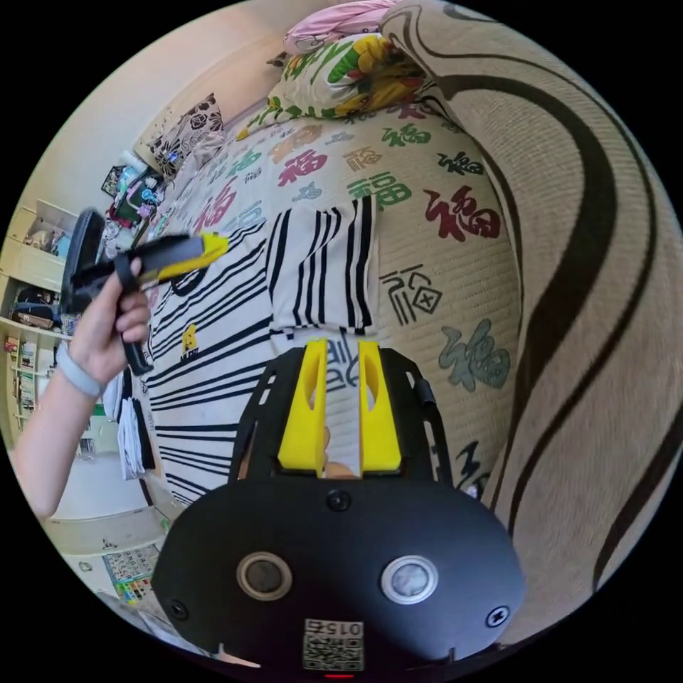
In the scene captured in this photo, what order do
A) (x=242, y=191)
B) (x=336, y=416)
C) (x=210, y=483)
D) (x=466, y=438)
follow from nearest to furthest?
(x=466, y=438)
(x=336, y=416)
(x=210, y=483)
(x=242, y=191)

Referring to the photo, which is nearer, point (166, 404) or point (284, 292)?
point (284, 292)

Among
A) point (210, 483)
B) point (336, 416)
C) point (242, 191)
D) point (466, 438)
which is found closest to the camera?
point (466, 438)

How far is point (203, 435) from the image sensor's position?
0.372 meters

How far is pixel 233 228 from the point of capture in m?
0.433

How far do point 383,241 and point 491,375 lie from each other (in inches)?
10.15

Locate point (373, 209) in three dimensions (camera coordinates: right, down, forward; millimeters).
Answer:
(53, -237, 295)

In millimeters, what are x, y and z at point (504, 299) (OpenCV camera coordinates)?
(233, -69, 228)

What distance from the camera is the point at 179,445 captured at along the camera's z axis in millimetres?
415

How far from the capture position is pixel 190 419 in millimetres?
397

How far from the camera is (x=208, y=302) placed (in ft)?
1.376

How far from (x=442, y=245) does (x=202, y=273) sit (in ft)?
1.878

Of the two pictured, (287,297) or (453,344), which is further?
(287,297)

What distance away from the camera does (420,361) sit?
0.838ft

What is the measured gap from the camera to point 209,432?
0.365m

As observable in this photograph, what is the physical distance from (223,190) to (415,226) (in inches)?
28.53

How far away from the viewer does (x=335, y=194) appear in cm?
34.1

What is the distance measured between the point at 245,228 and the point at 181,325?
32.0 cm

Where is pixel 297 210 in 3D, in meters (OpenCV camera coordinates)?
(-0.098, -0.291, 0.361)

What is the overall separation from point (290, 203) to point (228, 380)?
0.403m

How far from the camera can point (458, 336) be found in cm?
24.4

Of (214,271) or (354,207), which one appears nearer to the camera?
(354,207)

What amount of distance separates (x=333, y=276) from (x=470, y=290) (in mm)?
211
